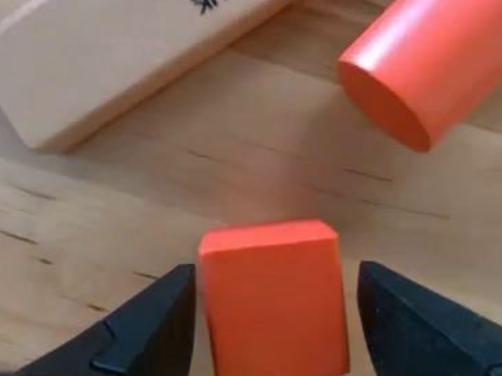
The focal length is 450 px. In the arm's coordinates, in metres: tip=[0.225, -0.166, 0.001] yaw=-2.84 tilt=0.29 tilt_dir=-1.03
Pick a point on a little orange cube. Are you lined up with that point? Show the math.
Little orange cube: at (272, 301)
Spot straight below the gripper: (282, 281)
Offset right in the picture ≈ -0.002 m
Offset up in the picture ≈ 0.000 m
Picture right, in the arm's axes = (cos(yaw), sin(yaw)) = (cos(-2.84), sin(-2.84)) = (-0.955, -0.297)
Picture up, in the arm's axes = (-sin(yaw), cos(yaw)) = (0.297, -0.955)
Move = offset right × picture right + offset up × picture up = -0.002 × (-0.955, -0.297) + 0.000 × (0.297, -0.955) = (0.002, 0.001) m
Target = tip + move = (0.225, -0.166) + (0.002, 0.001) = (0.227, -0.165) m
Distance to move = √(0.002² + 0.001²) = 0.002 m
Lined up (within 0.02 m)? 0.002 < 0.02, so yes
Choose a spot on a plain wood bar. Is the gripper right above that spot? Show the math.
Plain wood bar: at (152, 29)
Spot straight below the gripper: (282, 281)
Offset right in the picture ≈ -0.031 m
Offset up in the picture ≈ 0.060 m
Picture right, in the arm's axes = (cos(yaw), sin(yaw)) = (cos(-2.84), sin(-2.84)) = (-0.955, -0.297)
Picture up, in the arm's axes = (-sin(yaw), cos(yaw)) = (0.297, -0.955)
Move = offset right × picture right + offset up × picture up = -0.031 × (-0.955, -0.297) + 0.060 × (0.297, -0.955) = (0.047, -0.048) m
Target = tip + move = (0.225, -0.166) + (0.047, -0.048) = (0.272, -0.214) m
Distance to move = √(0.047² + (-0.048)²) = 0.067 m
Lined up (within 0.02 m)? 0.067 ≥ 0.02, so no
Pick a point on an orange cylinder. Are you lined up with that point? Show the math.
Orange cylinder: at (473, 34)
Spot straight below the gripper: (282, 281)
Offset right in the picture ≈ 0.038 m
Offset up in the picture ≈ 0.056 m
Picture right, in the arm's axes = (cos(yaw), sin(yaw)) = (cos(-2.84), sin(-2.84)) = (-0.955, -0.297)
Picture up, in the arm's axes = (-sin(yaw), cos(yaw)) = (0.297, -0.955)
Move = offset right × picture right + offset up × picture up = 0.038 × (-0.955, -0.297) + 0.056 × (0.297, -0.955) = (-0.020, -0.065) m
Target = tip + move = (0.225, -0.166) + (-0.020, -0.065) = (0.205, -0.231) m
Distance to move = √((-0.020)² + (-0.065)²) = 0.068 m
Lined up (within 0.02 m)? 0.068 ≥ 0.02, so no
